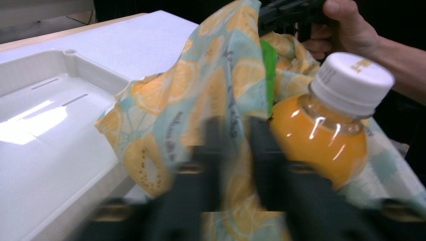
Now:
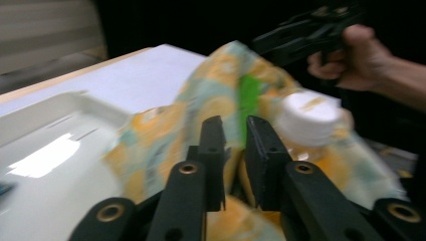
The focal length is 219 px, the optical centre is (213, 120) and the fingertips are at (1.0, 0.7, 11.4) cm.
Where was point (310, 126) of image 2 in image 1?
[362, 89]
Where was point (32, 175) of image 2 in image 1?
[14, 141]
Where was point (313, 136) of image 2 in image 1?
[361, 102]
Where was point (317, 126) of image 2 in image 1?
[370, 90]
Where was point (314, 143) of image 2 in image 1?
[360, 111]
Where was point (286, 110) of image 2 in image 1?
[326, 73]
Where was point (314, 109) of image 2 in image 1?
[364, 72]
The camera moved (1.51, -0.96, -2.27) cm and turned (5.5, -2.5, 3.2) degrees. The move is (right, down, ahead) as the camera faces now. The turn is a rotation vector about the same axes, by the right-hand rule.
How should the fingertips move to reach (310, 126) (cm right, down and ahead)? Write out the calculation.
Match in image 1: (362, 89)
Lens distortion: small
With the camera's turn undone = (362, 89) rotated by (-5.5, 2.5, -3.2) degrees = (373, 101)
Disparity in x = 373 − 310 = 63 px
Pixels from centre = 373 − 213 = 160 px
Depth = (focal length × move right − pixels from centre × move ahead) / disparity = (219 × 1.51 − 160 × (-2.27)) / 63 = (330.69 − (-363.2)) / 63 = 693.89 / 63 = 11.0 cm
Right of the camera = (x − centre x) × depth / focal length = (310 − 213) × 11.0 / 219 = 4.9 cm
Down from the camera = (y − centre y) × depth / focal length = (126 − 120) × 11.0 / 219 = 0.3 cm
From the fingertips = (right, down, depth) − fingertips = (4.9, 0.3, 11.0) − (1.0, 0.7, 11.4) = (3.9, -0.4, -0.4) cm
Between the fingers? maybe
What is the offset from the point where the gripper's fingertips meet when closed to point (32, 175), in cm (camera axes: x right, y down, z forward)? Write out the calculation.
Match in image 1: (14, 141)
Lens distortion: small
With the camera's turn undone = (14, 141) rotated by (-5.5, 2.5, -3.2) degrees = (30, 172)
Disparity in y = 172 − 175 = -3 px, too small to triangulate
Estimated depth ≈ 24.9 cm
Right of the camera ≈ -20.8 cm
Down from the camera ≈ 6.3 cm
From the fingertips = (right, down, depth) − fingertips = (-20.8, 6.3, 24.9) − (1.0, 0.7, 11.4) = (-21.8, 5.6, 13.5) cm
Between the fingers? no
